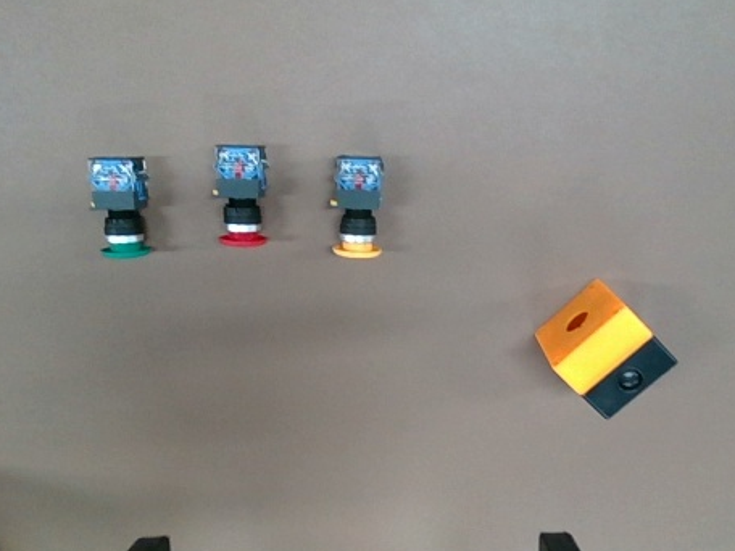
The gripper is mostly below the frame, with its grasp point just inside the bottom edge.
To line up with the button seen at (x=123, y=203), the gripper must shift left.
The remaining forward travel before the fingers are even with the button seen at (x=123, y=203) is 32.8 centimetres.
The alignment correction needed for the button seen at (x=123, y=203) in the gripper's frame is 19.5 centimetres to the left and 11.0 centimetres up.
